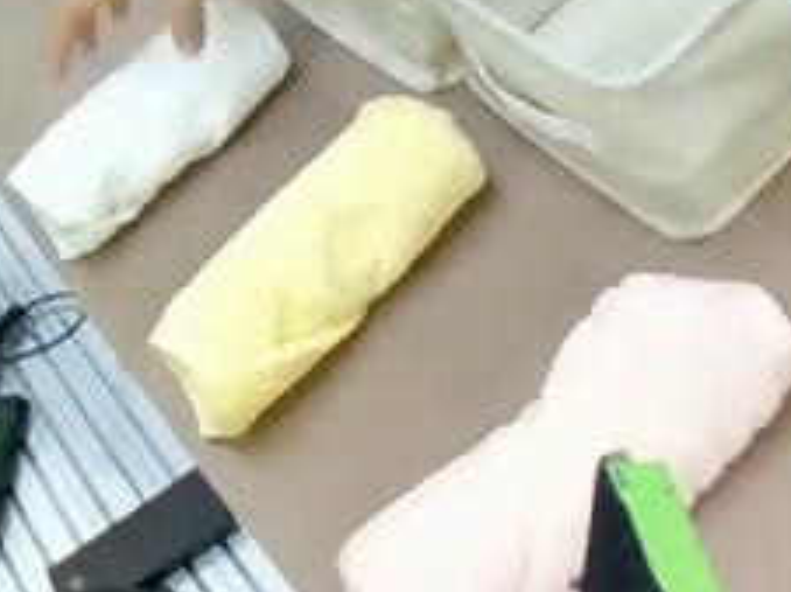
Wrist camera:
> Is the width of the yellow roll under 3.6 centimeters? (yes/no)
no
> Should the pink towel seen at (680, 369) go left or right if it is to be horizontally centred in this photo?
left
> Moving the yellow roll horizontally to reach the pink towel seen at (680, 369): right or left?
right
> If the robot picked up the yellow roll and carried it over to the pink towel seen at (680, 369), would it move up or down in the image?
down
